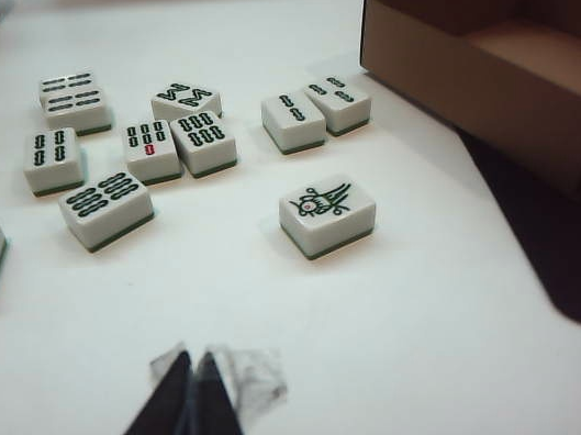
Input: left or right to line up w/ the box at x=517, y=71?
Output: It's right for the box at x=517, y=71.
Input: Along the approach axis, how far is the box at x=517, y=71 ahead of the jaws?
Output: I'd say 8.2 inches.
